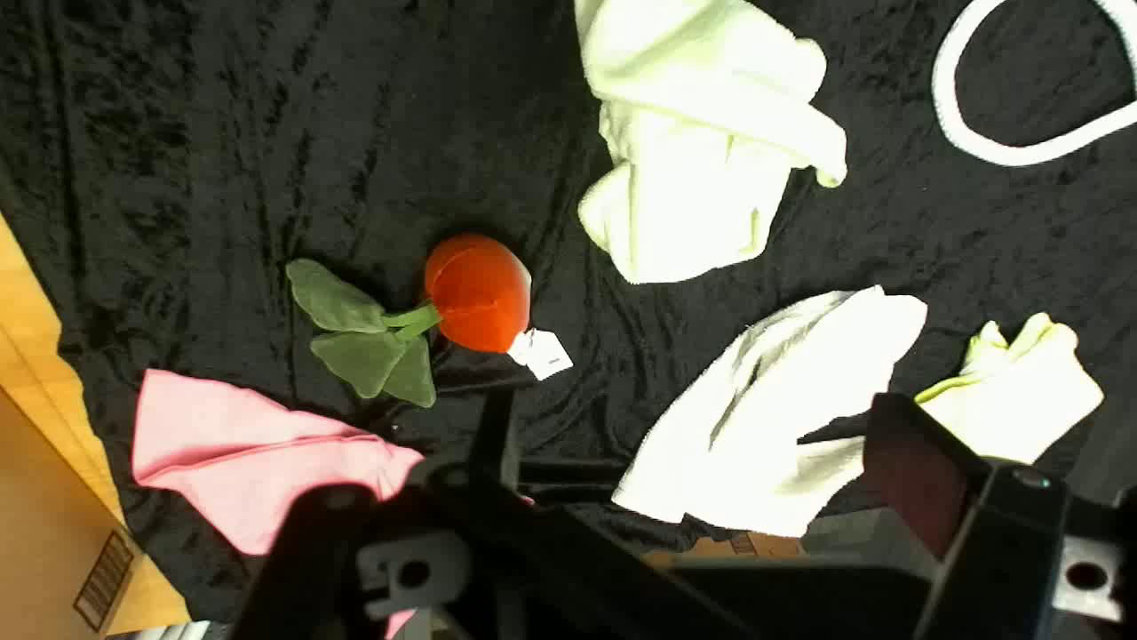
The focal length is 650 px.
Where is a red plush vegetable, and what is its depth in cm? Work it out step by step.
Location: (480, 293)
Edge pixels: (477, 234), (477, 351)
Apparent span = 351 - 234 = 117 px
Actual span ≈ 8.2 cm
Distance from the camera = focal length * actual span / apparent span = 650 * 8.2 / 117 = 45.6 cm
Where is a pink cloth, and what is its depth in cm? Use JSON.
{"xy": [258, 449], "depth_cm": 54.3}
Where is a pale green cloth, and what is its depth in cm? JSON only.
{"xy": [693, 151], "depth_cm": 42.5}
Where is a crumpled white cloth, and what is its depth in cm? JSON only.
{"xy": [773, 418], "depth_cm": 58.3}
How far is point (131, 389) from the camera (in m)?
0.505
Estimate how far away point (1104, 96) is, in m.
0.500
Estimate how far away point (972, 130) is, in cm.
50.1
